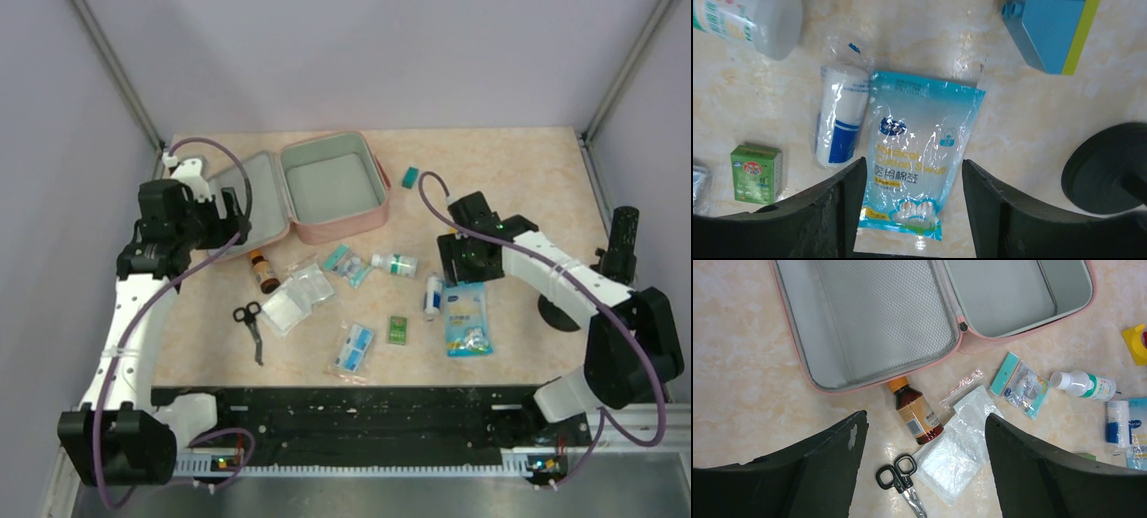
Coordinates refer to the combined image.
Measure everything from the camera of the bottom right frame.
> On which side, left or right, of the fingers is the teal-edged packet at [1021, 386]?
right
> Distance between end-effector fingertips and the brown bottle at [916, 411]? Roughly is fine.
17 cm
